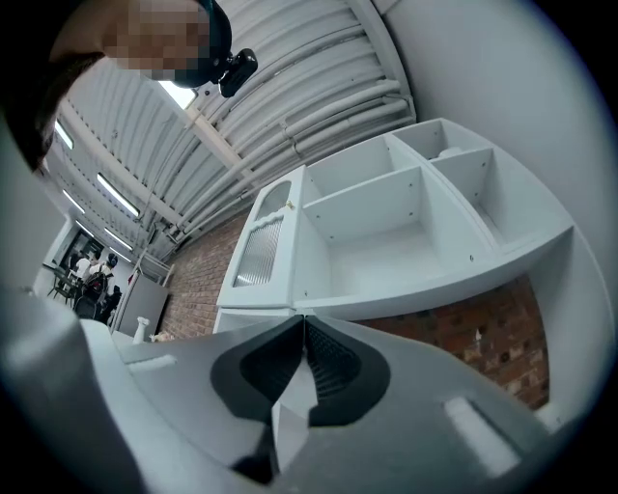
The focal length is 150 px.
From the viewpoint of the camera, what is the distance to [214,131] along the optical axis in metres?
1.188

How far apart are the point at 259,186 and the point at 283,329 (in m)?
1.598

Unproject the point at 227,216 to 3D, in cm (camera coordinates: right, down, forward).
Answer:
(-111.2, -38.0, 190.2)

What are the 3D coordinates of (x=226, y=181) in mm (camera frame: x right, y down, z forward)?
(-859, -666, 1394)

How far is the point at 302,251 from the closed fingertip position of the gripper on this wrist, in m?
0.301

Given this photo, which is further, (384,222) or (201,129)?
(201,129)

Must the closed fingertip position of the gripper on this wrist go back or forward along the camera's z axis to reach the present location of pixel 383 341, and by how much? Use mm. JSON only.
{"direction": "back", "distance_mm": 47}

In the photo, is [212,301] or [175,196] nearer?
[212,301]

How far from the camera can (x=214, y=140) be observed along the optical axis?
3.894ft

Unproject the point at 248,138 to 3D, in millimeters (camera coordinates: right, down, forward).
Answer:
(-638, -1170, 1355)

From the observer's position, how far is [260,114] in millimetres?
1160

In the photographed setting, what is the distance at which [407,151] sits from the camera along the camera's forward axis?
375 mm

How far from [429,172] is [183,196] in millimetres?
3025

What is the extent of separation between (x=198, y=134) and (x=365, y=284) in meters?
1.884

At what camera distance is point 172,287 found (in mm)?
1777

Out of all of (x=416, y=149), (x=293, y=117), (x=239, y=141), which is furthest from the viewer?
(x=239, y=141)

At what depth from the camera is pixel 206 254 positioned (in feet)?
5.261

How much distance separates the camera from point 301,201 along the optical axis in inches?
19.60

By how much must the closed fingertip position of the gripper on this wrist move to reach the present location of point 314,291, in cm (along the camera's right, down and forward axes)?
(3.0, 8.3, 29.0)

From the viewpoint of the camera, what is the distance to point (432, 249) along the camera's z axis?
404mm

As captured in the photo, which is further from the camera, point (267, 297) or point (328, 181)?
point (328, 181)

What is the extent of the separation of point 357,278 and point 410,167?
1.289 ft

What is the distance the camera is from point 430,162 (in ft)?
0.988

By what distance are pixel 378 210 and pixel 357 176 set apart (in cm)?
29.9

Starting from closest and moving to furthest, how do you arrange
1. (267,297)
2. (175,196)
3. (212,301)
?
(267,297), (212,301), (175,196)

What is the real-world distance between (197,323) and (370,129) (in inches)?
83.70

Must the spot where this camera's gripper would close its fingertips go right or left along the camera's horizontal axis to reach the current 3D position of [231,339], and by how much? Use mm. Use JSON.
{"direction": "left", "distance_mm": 31}
